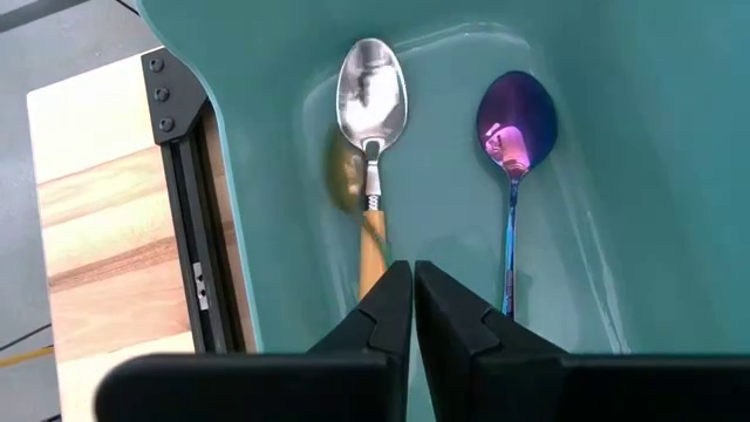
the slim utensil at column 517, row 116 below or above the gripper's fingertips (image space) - above
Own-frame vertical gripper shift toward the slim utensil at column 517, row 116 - up
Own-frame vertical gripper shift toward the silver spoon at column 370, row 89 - up
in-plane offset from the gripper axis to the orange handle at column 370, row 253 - left: 1 centimetre and down: 4 centimetres
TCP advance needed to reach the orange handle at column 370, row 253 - 9 centimetres
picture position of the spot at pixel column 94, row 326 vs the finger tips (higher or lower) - lower
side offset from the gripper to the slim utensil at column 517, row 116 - right: 6 centimetres
